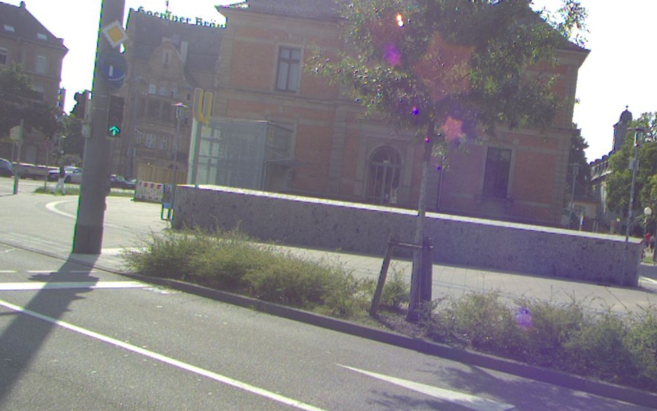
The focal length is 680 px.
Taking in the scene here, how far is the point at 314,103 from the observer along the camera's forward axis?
39.2 m

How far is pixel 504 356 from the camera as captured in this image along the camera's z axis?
25.8ft

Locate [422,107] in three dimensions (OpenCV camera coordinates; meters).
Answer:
(1.19, -1.20, 8.60)

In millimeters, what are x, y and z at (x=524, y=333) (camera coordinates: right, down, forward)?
(2343, 1477, 7886)

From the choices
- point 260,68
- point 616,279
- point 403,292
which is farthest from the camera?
point 260,68

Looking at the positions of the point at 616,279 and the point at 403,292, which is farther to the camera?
the point at 616,279

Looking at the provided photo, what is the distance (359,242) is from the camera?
20.7 meters

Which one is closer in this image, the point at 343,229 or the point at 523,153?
the point at 343,229

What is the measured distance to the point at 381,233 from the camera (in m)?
20.5

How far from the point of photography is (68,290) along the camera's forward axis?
10.2m

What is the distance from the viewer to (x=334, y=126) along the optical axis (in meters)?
38.4

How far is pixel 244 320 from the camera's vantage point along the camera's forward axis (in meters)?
9.32

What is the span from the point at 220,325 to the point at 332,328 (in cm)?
146

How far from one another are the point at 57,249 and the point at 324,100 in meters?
25.1

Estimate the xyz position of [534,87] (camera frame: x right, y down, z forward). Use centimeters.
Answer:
(247, -138, 798)

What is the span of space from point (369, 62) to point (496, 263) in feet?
37.6

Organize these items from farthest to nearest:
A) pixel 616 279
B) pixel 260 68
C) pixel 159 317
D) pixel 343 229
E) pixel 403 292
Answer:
pixel 260 68
pixel 343 229
pixel 616 279
pixel 403 292
pixel 159 317

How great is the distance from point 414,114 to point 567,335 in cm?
351

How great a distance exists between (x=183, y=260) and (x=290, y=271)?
2648 millimetres

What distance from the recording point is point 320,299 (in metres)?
10.2

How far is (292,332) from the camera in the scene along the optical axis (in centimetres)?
874

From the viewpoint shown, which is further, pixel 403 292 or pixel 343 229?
pixel 343 229

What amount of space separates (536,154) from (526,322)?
3050cm
